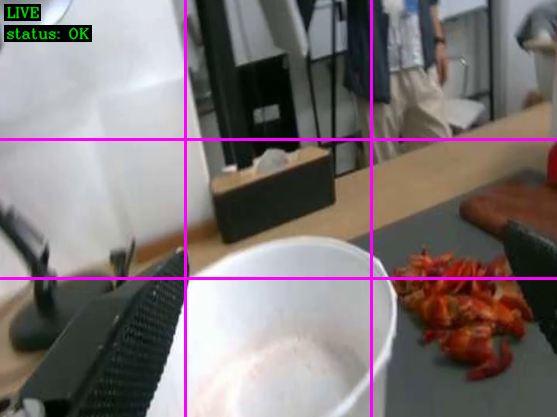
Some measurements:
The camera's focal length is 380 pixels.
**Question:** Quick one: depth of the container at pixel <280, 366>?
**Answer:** 0.418 metres

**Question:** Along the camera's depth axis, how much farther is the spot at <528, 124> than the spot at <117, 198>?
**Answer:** 0.122 metres

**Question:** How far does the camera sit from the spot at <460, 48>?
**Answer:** 2.835 metres

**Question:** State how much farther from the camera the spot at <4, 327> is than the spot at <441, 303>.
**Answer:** 0.225 metres

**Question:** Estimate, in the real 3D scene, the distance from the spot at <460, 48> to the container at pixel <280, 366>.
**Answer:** 2.986 metres

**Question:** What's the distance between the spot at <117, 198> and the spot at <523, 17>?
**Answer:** 2.943 metres

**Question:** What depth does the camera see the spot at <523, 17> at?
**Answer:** 2.585 metres

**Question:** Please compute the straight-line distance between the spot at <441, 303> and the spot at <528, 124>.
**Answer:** 0.664 metres

